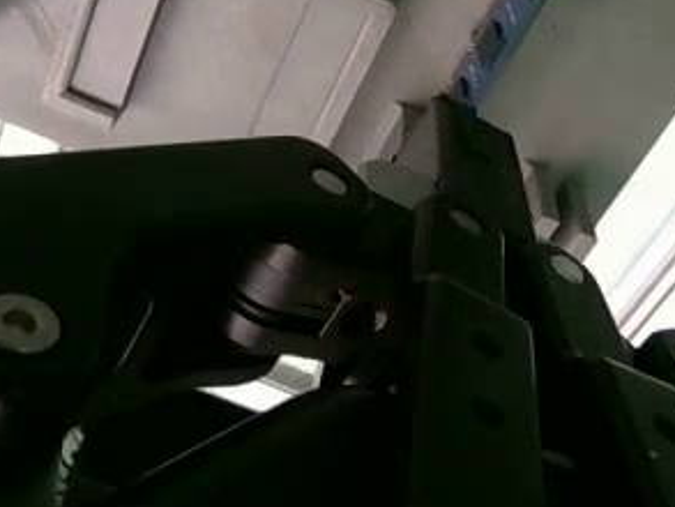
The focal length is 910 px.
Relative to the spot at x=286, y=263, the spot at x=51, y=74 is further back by 10.2 centimetres.
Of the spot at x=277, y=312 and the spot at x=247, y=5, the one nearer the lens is the spot at x=277, y=312.
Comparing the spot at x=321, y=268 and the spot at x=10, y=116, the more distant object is the spot at x=10, y=116.
